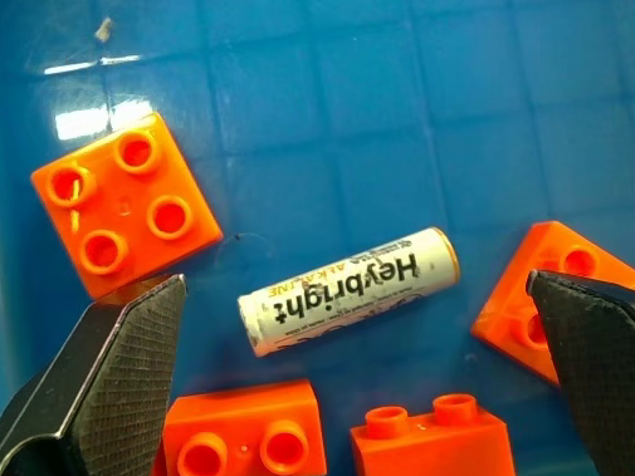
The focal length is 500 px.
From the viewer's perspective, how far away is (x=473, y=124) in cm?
13.4

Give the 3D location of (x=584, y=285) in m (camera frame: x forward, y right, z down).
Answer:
(0.090, 0.047, 0.008)

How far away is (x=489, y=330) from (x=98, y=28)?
0.123m

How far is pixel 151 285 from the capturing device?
89 mm

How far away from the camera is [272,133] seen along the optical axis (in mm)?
127

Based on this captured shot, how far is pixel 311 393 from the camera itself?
109 millimetres

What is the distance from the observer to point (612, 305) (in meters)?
0.080

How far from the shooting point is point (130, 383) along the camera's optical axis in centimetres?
7.1

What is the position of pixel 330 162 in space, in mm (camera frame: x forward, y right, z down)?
(128, 3, -19)

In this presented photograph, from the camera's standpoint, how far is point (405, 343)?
12.5 cm

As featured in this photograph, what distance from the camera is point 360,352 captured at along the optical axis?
12.4 centimetres

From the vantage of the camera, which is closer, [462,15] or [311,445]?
[311,445]

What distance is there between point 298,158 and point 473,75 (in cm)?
5.2

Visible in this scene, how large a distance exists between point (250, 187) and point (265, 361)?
0.043 metres

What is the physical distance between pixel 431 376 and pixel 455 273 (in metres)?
0.027

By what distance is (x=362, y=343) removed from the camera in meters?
0.124

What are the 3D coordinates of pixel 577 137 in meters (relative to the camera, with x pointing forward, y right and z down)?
(0.137, 0.069, -0.027)

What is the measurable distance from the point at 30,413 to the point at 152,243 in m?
0.054

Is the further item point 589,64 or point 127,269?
point 589,64

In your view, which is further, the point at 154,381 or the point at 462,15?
the point at 462,15

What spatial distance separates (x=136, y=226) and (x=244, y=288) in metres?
0.030
